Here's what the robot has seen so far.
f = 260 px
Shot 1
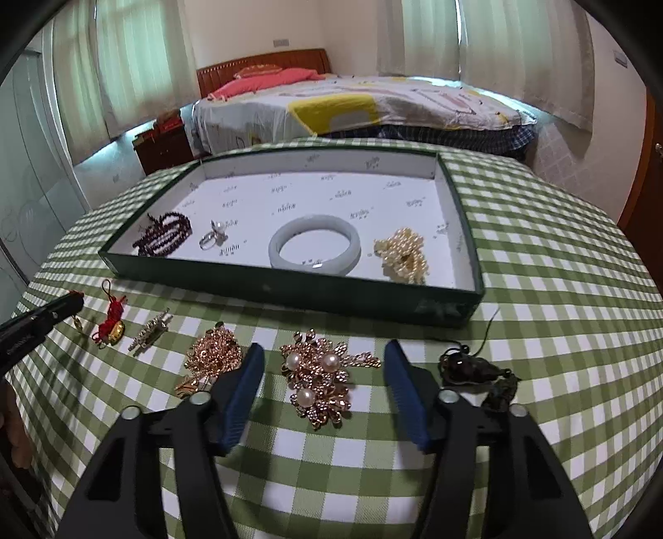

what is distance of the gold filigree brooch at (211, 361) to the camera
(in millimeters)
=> 136 mm
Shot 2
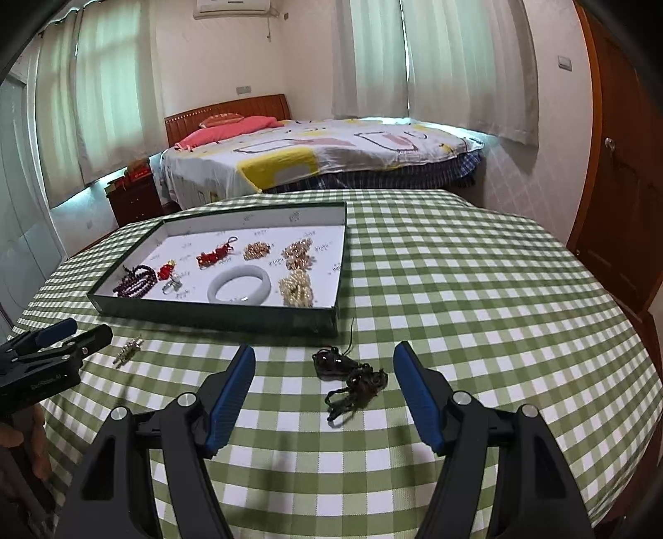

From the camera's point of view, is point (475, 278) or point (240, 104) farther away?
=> point (240, 104)
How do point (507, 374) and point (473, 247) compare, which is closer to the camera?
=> point (507, 374)
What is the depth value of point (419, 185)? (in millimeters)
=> 990 mm
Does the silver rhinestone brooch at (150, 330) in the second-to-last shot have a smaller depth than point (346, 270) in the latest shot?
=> yes
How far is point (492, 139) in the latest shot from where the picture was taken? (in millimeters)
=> 1094 mm
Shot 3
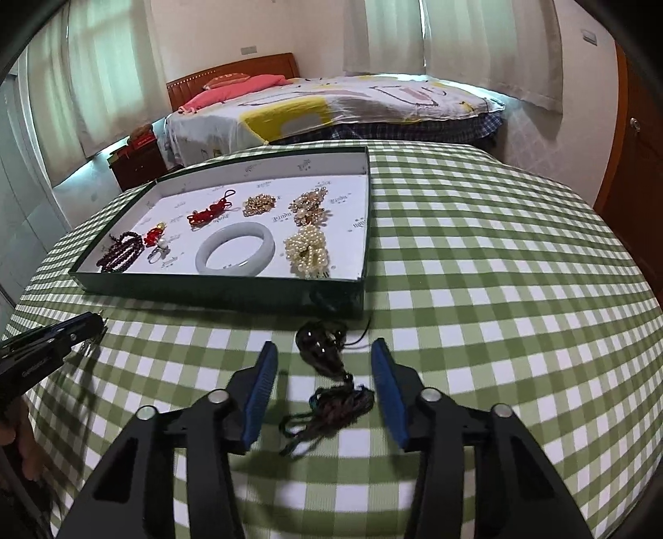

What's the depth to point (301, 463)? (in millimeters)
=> 99 mm
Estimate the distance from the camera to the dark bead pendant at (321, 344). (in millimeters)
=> 130 mm
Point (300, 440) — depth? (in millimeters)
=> 107 mm
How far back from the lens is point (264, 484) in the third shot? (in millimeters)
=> 92 mm
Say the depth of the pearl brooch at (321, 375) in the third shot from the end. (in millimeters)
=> 115 mm
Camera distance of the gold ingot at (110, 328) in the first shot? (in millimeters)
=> 157 mm
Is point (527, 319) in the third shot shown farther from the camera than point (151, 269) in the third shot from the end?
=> no
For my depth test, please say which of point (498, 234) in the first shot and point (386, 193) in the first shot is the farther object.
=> point (386, 193) in the first shot
